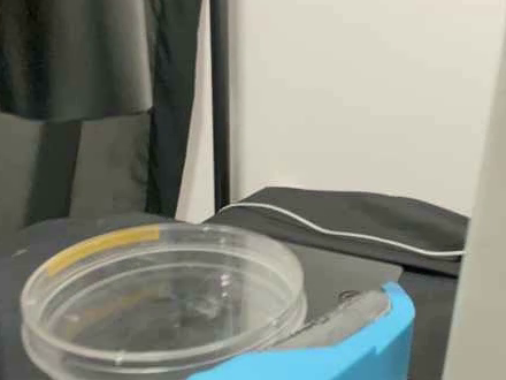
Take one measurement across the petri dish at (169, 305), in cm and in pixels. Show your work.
Real span ≈ 8.9 cm
Edges: (20, 306), (306, 306)
Apparent span = 306 - 20 = 286 px
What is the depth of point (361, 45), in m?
0.777
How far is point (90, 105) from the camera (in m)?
0.145
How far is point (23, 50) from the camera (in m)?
0.135
